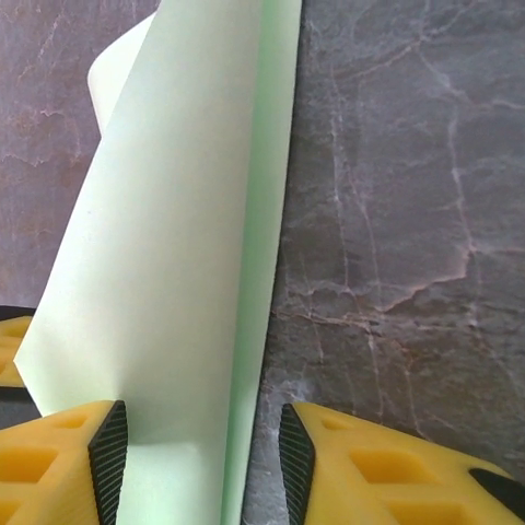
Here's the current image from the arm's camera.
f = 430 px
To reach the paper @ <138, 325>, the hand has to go left.
